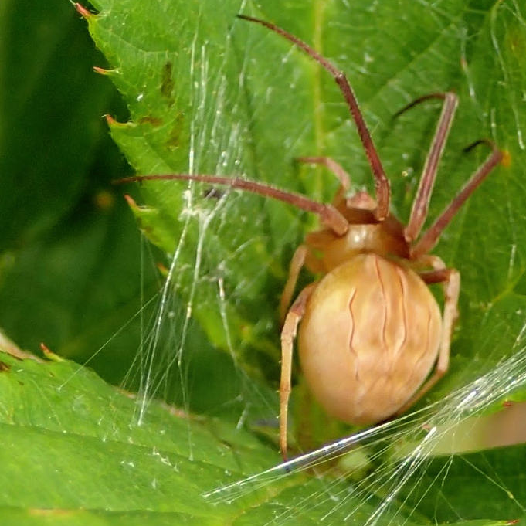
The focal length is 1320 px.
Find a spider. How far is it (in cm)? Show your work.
Position in the image: (367, 280)
Edge pixels: (326, 59), (367, 422)
Apparent size = √((367 - 326)² + (422 - 59)²) = 365 px
True size ≈ 1.4 cm
Distance from the camera = focal length · true size / apparent size = 1320 · 1.4 / 365 = 5.1 cm
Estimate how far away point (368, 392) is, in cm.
4.8
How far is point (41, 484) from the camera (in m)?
0.04
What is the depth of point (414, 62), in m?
0.05
